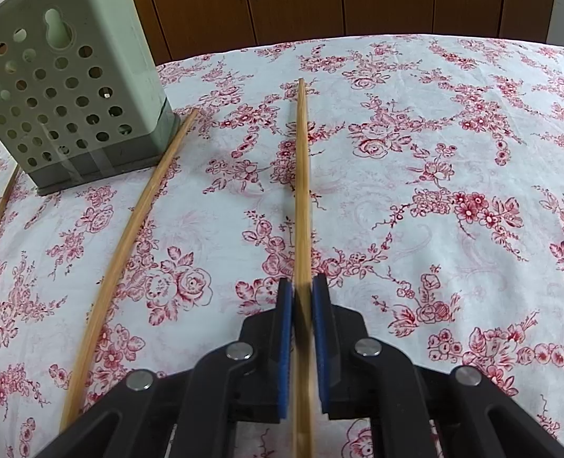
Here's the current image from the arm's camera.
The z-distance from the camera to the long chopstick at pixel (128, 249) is 0.15 meters.
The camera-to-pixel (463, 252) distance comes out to 0.12 meters.
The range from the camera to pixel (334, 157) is 0.17 meters.
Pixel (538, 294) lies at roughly 0.10 meters from the camera.
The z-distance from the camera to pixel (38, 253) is 0.16 meters.
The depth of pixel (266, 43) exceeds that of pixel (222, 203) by 0.99 meters.
